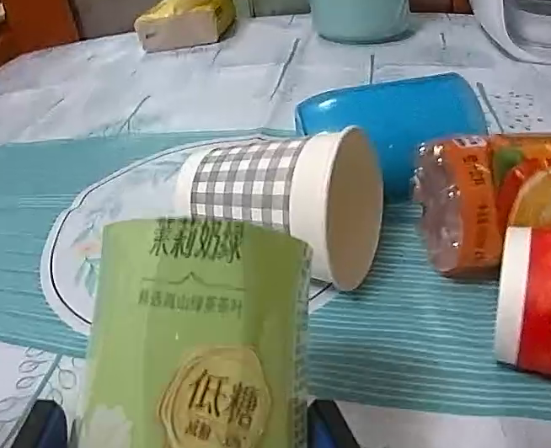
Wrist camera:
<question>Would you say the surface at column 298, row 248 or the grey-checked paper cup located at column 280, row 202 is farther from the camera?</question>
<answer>The grey-checked paper cup located at column 280, row 202</answer>
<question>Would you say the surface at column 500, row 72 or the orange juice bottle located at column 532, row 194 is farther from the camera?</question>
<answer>The surface at column 500, row 72</answer>
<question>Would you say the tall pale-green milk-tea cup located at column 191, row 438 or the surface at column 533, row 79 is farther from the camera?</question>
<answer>The surface at column 533, row 79</answer>
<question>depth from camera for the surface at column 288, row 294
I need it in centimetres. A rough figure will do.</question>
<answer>11 centimetres</answer>
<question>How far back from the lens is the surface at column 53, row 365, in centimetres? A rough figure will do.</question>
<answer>22 centimetres</answer>
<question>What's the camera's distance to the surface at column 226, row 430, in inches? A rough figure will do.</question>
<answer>4 inches</answer>
